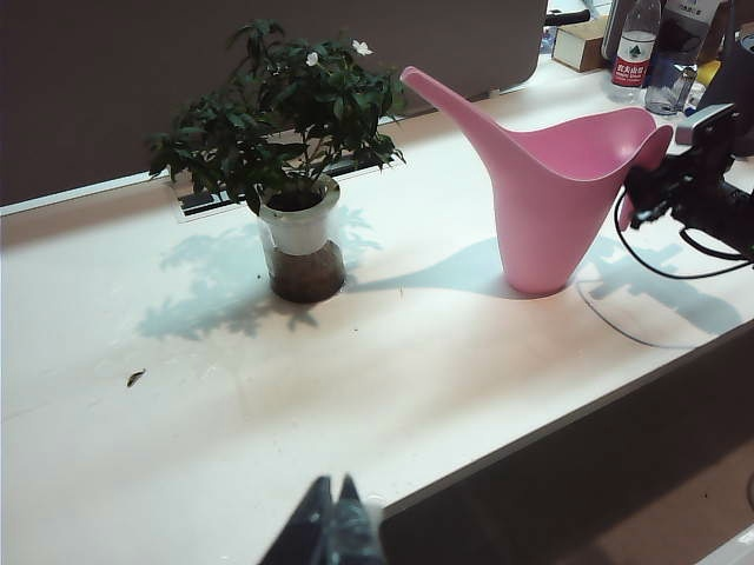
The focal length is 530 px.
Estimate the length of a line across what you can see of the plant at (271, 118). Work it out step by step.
Real size ~ 22.3 cm
Endpoints: (197, 101), (396, 148)
Size in the image = sqrt((396 - 197)**2 + (148 - 101)**2) = 204 px
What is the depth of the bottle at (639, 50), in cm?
102.8
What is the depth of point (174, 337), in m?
0.658
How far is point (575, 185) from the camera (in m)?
0.560
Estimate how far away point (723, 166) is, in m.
0.593
